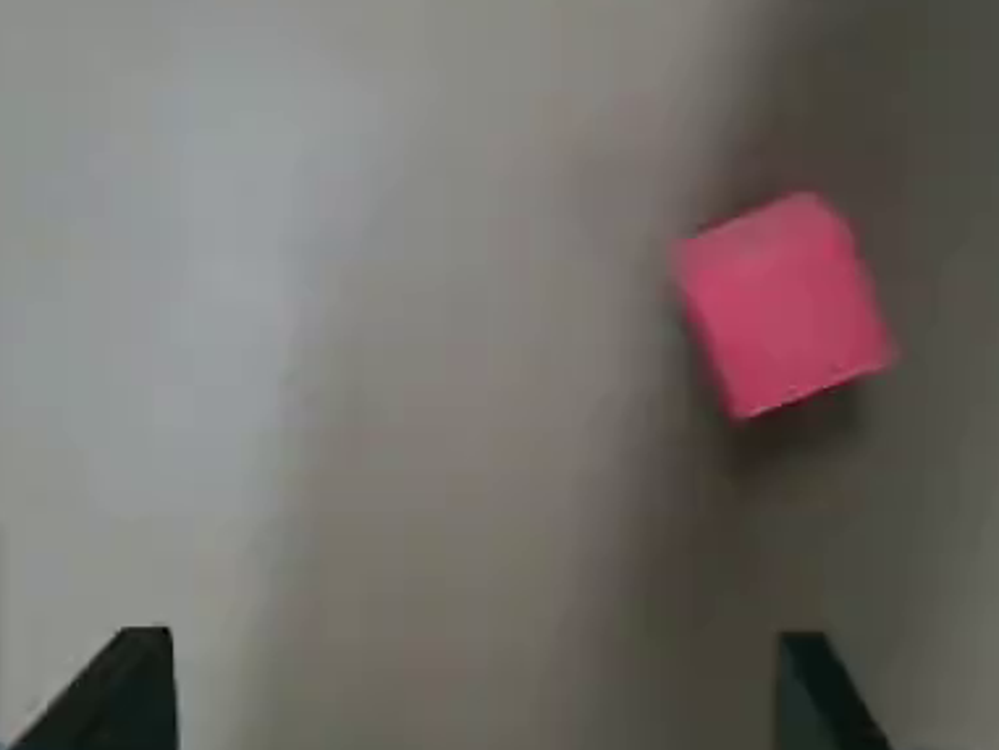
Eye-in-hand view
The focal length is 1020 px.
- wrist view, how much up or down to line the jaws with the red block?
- up 3.3 cm
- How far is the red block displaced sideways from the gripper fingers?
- right 9.2 cm
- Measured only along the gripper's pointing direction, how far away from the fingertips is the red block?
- 21.7 cm
